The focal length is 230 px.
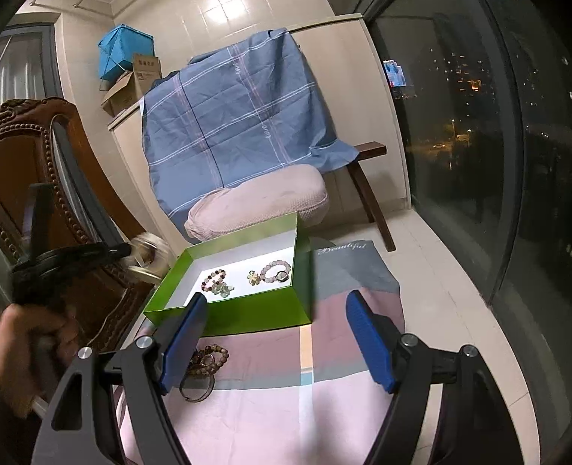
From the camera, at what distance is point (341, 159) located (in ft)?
2.807

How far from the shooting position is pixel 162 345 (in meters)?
0.071

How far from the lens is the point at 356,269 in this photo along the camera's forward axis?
339 millimetres

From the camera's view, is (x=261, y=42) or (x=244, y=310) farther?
(x=261, y=42)

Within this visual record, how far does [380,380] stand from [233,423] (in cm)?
22.1

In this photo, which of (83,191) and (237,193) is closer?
(237,193)

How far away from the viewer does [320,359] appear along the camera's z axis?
236 mm

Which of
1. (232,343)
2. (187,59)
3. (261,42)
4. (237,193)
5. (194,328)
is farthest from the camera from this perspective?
(187,59)

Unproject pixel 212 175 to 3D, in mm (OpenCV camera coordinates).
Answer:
(-354, -278, 1050)

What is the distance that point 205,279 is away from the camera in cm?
47.6

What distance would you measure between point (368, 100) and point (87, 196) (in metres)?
1.625

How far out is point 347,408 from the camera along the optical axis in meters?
0.171

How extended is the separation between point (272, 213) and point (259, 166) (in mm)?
633

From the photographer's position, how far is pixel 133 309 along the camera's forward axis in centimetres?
35.0

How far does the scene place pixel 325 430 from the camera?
0.158 meters

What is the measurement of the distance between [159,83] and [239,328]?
1400mm

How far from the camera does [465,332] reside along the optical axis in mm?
512

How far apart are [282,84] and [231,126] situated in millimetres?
319

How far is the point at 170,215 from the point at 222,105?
587mm

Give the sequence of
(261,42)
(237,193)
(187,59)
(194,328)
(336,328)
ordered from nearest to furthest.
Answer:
(194,328) → (336,328) → (237,193) → (261,42) → (187,59)

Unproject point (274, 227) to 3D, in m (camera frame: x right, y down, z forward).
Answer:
(-0.023, -0.010, 0.449)

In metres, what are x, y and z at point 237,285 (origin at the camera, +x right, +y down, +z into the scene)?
(-0.092, 0.100, 0.423)

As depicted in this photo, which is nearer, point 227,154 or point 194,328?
point 194,328
